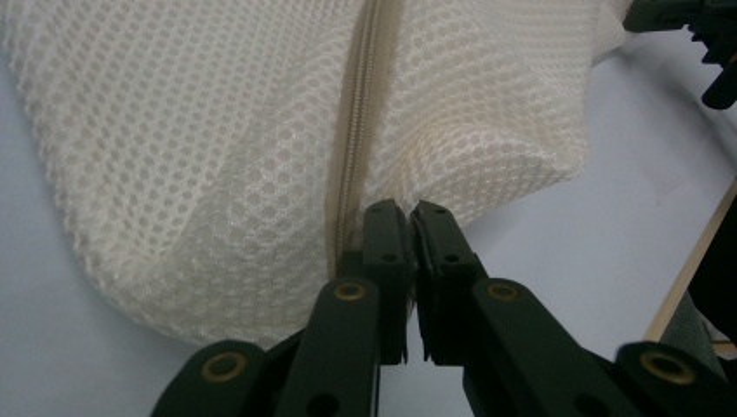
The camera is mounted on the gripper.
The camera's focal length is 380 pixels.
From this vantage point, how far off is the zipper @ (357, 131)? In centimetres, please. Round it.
11
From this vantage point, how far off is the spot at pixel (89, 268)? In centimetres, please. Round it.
9
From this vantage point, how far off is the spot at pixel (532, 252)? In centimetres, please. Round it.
17
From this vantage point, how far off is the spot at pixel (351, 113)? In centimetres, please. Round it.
11
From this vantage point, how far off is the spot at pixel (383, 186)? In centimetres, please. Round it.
11
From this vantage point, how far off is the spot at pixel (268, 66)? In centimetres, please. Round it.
12
